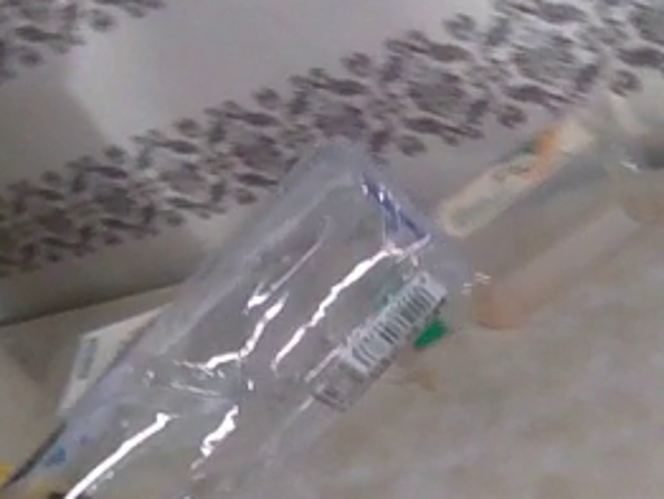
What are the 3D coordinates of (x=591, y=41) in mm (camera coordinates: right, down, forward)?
(122, -96, 478)

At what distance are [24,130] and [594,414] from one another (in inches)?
15.66

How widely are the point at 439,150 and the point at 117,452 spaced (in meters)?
0.303

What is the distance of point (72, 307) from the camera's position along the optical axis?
2.486 ft

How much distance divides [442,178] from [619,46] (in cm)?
12.7

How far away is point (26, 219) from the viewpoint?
0.695 metres

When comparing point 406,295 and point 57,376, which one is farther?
point 57,376

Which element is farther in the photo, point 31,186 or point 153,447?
point 31,186

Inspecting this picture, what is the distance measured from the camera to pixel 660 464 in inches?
14.85

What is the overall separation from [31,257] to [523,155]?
0.405 metres

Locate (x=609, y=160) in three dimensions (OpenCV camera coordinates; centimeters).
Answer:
(12.1, -3.8, 44.1)

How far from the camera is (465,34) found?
19.52 inches

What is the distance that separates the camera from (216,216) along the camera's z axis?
64.0 cm

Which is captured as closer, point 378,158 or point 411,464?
point 411,464

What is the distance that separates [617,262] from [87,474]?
10.76 inches

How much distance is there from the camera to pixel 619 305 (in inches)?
17.59

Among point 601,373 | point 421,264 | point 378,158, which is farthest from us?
point 378,158

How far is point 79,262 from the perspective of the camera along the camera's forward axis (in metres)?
0.715

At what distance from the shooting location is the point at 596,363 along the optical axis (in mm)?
430

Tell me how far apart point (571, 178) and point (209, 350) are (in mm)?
215

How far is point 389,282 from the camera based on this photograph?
27.3 cm

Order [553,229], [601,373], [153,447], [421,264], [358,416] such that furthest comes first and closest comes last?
[358,416] > [553,229] > [601,373] > [153,447] > [421,264]

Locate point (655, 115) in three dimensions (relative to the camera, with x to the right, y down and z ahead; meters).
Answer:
(0.158, -0.065, 0.496)
